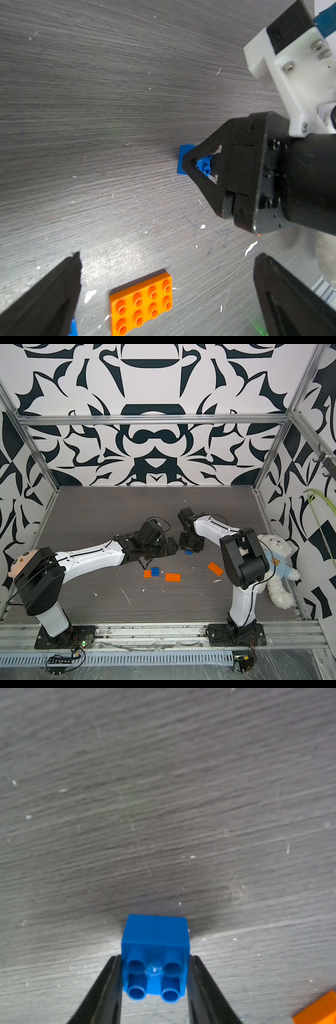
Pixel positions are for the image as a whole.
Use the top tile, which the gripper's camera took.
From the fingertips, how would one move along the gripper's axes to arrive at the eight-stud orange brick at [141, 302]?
left 2.1 cm, down 10.2 cm, forward 3.9 cm

